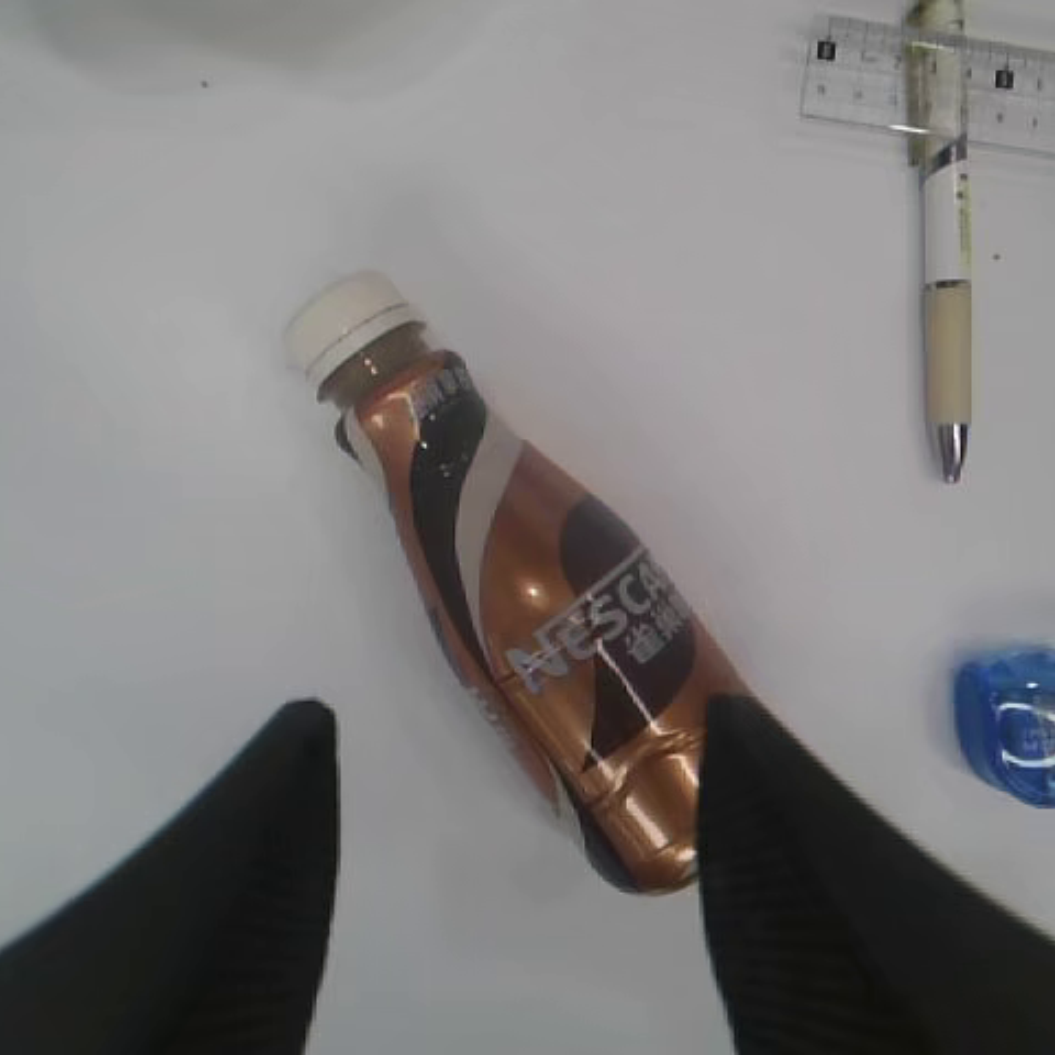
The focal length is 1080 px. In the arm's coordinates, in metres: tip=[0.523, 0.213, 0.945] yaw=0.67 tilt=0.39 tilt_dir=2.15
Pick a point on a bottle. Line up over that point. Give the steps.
Bottle: at (581, 653)
Spot straight below the gripper: (490, 639)
Offset right in the picture ≈ 0.021 m
Offset up in the picture ≈ -0.003 m
Picture right, in the arm's axes = (cos(yaw), sin(yaw)) = (cos(0.67), sin(0.67)) = (0.784, 0.621)
Picture up, in the arm's axes = (-sin(yaw), cos(yaw)) = (-0.621, 0.784)
Move = offset right · picture right + offset up · picture up = 0.021 · (0.784, 0.621) + (-0.003) · (-0.621, 0.784) = (0.018, 0.011) m
Target = tip + move = (0.523, 0.213) + (0.018, 0.011) = (0.541, 0.224) m
Distance to move = √(0.018² + 0.011²) = 0.021 m
Lined up before the move (within 0.02 m)? 0.021 ≥ 0.02, so no
